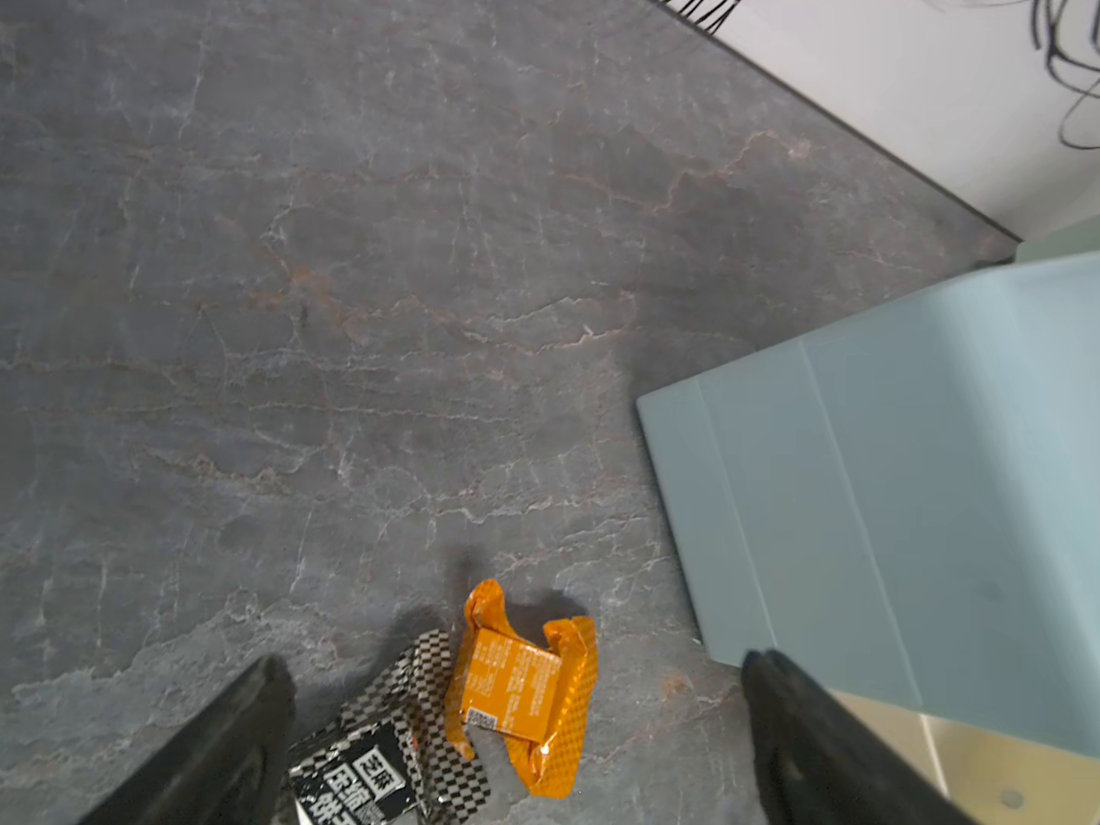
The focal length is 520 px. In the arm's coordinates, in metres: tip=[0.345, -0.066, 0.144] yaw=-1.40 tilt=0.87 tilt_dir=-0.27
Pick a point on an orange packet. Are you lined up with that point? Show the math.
Orange packet: at (488, 687)
Spot straight below the gripper: (366, 606)
Gap right in the image ~ 0.047 m
Gap up in the image ~ -0.028 m
Image right, in the arm's axes = (cos(yaw), sin(yaw)) = (cos(-1.40), sin(-1.40)) = (0.170, -0.985)
Image up, in the arm's axes = (-sin(yaw), cos(yaw)) = (0.985, 0.170)
Move = gap right * image right + gap up * image up = 0.047 * (0.170, -0.985) + (-0.028) * (0.985, 0.170) = (-0.020, -0.051) m
New position = tip + move = (0.345, -0.066) + (-0.020, -0.051) = (0.325, -0.117) m
Distance to move = sqrt((-0.020)**2 + (-0.051)**2) = 0.055 m
Lined up (within 0.02 m)? 0.055 >= 0.02, so no
